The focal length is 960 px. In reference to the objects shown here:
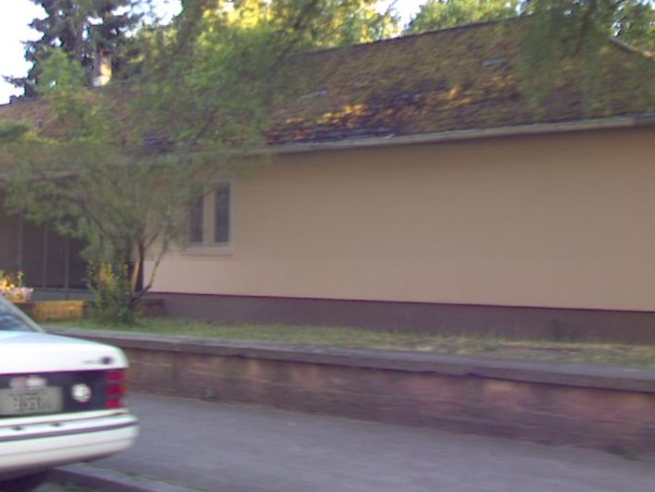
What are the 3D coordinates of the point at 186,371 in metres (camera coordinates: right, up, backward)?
(-1.39, -1.20, -9.40)

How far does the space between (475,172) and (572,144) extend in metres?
1.67

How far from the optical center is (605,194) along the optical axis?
587 inches

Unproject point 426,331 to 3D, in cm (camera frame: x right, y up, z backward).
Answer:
(165, -139, -1652)

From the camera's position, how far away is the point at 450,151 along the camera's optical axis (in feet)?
53.8

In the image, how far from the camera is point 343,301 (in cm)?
1762

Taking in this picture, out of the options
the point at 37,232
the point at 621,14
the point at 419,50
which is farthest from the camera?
the point at 37,232

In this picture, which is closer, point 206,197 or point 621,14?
point 621,14

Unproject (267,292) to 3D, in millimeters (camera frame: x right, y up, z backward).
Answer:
(-1186, -872, -18652)

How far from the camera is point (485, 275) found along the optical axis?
15984 millimetres

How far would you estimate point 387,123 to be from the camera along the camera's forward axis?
674 inches

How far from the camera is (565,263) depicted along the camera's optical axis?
1522 centimetres

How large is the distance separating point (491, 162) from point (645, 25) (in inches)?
201

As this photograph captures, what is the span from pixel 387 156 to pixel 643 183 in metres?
4.42

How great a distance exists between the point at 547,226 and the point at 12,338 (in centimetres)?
1151

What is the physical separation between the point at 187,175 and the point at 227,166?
1.15 metres

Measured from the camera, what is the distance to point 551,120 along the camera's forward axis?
14886 millimetres

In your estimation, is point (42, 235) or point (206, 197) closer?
point (206, 197)

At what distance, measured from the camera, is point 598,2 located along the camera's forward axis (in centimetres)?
1128

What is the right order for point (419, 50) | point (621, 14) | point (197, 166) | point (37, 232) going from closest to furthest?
point (621, 14), point (197, 166), point (419, 50), point (37, 232)

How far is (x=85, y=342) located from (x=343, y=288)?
12.3 metres

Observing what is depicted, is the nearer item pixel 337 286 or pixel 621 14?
pixel 621 14

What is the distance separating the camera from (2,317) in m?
5.71
